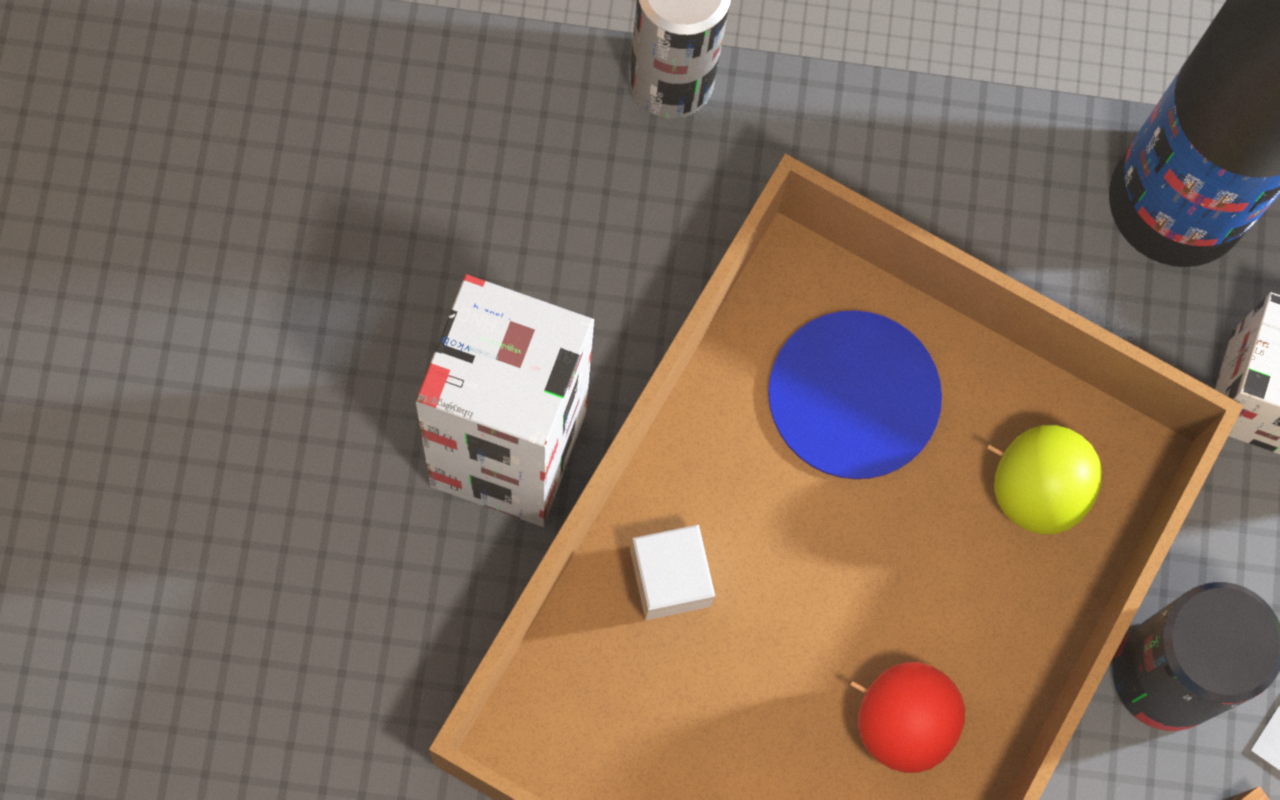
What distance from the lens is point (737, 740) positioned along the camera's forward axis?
4.470 feet

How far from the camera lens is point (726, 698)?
1.369 meters

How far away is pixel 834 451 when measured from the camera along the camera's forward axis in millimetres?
1406

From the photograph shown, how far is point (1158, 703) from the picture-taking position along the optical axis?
1.322 meters

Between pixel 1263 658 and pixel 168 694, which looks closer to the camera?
pixel 1263 658

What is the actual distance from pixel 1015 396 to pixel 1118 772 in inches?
9.04

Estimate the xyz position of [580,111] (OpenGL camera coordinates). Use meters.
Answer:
(-0.037, 0.178, -1.464)

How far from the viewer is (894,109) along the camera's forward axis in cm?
147.3

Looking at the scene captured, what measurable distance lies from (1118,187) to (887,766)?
15.08 inches

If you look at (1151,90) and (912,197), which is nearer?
(912,197)

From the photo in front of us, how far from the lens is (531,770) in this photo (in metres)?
1.353

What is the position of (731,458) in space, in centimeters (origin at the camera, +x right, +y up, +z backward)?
(5.4, -3.5, -140.7)

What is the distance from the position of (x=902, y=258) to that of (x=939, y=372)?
0.242ft

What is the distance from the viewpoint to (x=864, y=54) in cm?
232.3

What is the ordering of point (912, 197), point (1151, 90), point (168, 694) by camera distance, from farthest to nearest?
point (1151, 90) → point (912, 197) → point (168, 694)

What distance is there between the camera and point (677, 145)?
1461mm

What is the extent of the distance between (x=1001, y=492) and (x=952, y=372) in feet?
0.306

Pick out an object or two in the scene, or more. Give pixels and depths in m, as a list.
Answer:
- coaster (855, 395): 1.416 m
- block (672, 572): 1.349 m
